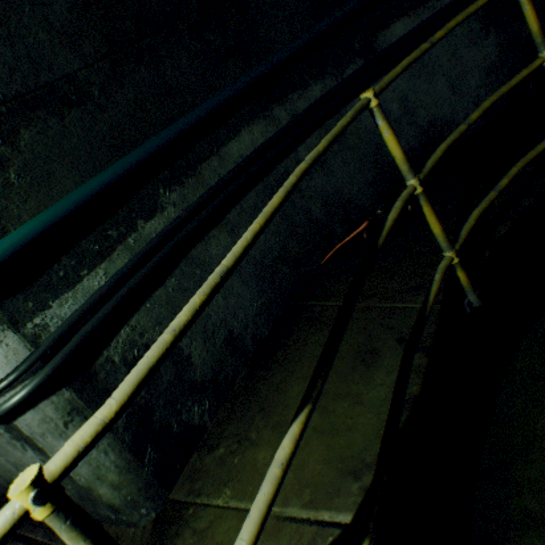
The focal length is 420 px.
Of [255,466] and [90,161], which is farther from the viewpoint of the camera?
[90,161]

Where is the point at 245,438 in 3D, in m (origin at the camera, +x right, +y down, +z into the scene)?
(-0.17, 0.97, 2.50)

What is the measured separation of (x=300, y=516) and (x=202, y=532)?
0.55 metres

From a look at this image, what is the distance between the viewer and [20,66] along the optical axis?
2121 mm

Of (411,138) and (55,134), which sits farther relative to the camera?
(411,138)

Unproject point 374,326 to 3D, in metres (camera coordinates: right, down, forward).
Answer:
(0.61, 0.33, 2.74)

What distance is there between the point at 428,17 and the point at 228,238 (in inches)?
106

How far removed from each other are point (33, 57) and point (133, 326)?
1.62m

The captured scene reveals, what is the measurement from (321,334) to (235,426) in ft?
2.75

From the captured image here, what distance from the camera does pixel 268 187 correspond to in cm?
354

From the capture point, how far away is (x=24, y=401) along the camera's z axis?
189cm

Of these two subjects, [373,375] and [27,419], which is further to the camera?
[373,375]

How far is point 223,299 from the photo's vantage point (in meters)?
3.10

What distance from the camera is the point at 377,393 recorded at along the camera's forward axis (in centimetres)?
227

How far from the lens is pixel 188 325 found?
1.04m

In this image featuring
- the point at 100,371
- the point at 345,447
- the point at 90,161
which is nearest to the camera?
the point at 345,447

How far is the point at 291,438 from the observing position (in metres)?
1.25

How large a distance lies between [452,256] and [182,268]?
165 cm

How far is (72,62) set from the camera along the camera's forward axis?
237cm

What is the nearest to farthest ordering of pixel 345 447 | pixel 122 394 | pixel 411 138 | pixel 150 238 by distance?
pixel 122 394, pixel 345 447, pixel 150 238, pixel 411 138

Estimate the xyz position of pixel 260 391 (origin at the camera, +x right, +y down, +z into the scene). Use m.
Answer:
(-0.10, 0.78, 2.80)

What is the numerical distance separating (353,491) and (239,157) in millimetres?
2444

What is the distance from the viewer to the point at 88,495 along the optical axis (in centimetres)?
231
